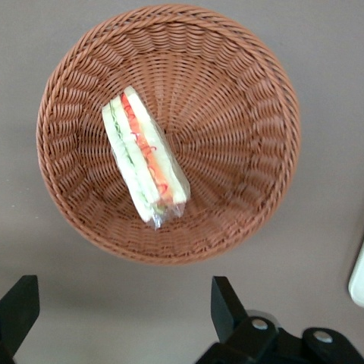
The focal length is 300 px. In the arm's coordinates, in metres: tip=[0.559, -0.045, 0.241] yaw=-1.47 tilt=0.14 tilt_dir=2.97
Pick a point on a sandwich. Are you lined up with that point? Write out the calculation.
Sandwich: pixel (143, 158)
Where the gripper would land: (139, 205)
Offset right in the picture: about 0.003 m
Offset up in the picture: about 0.039 m
Picture right, in the arm's axes = (cos(yaw), sin(yaw)) = (cos(-1.47), sin(-1.47)) = (0.101, -0.995)
Picture up, in the arm's axes = (-sin(yaw), cos(yaw)) = (0.995, 0.101)
Move = offset right * picture right + offset up * picture up = 0.003 * (0.101, -0.995) + 0.039 * (0.995, 0.101) = (0.039, 0.001) m
Target = tip + move = (0.559, -0.045) + (0.039, 0.001) = (0.598, -0.044) m
Length of the move = sqrt(0.039^2 + 0.001^2) = 0.039 m
Lined up (within 0.02 m)? 0.039 >= 0.02, so no
